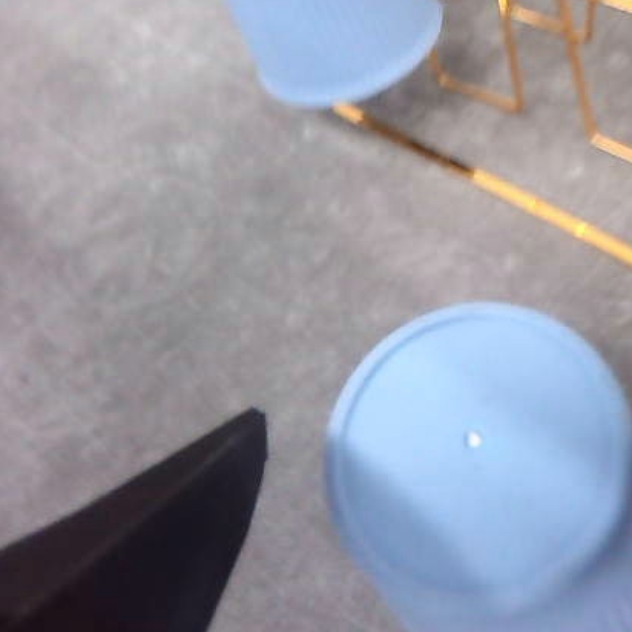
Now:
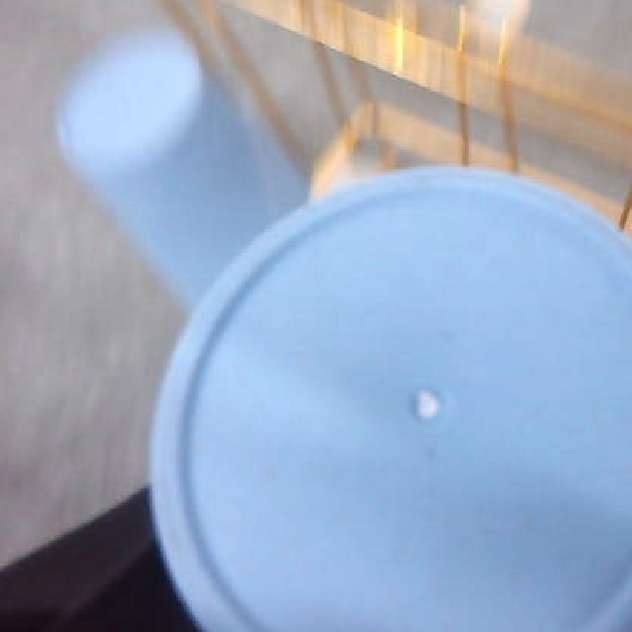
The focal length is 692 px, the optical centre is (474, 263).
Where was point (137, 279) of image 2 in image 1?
[216, 92]
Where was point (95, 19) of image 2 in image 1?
out of view
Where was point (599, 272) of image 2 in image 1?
moved
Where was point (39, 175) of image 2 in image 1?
[136, 1]
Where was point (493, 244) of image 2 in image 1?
moved
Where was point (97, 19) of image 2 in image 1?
out of view
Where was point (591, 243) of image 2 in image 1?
moved
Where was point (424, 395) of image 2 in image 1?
moved
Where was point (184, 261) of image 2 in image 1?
out of view
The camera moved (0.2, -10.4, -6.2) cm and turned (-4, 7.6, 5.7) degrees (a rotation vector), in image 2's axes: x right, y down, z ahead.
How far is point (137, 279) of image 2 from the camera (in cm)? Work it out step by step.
Same point in image 1: (216, 92)
Lens distortion: small
With the camera's turn undone = (216, 92) rotated by (4, -7.6, -5.7) degrees = (79, 61)
Parallax in y = 61 − 279 = -218 px
Pixels from centre = 61 − 263 = -202 px
Depth = (focal length × move down − pixels from centre × move ahead) / parallax = (692 × (-10.4) − (-202) × (-6.2)) / (-218) = (-7196.8 − 1252.4) / (-218) = -8449.2 / (-218) = 38.8 cm
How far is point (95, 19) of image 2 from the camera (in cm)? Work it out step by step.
Same point in image 1: out of view, so can't triangulate
Depth ≈ 48.8 cm
